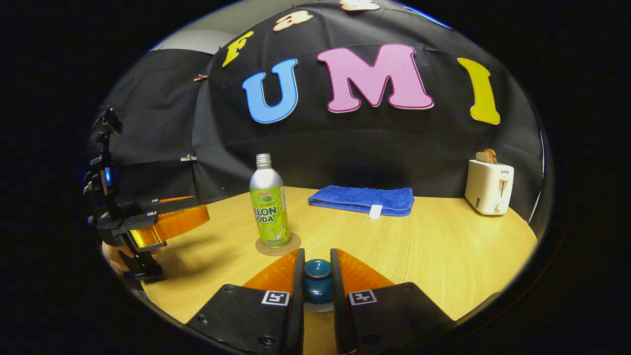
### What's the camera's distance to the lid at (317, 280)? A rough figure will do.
approximately 96 mm

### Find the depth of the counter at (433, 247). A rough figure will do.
approximately 229 mm

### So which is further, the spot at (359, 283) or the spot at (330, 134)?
the spot at (330, 134)

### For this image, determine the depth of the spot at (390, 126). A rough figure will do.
approximately 486 mm

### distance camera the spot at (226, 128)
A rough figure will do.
approximately 917 mm

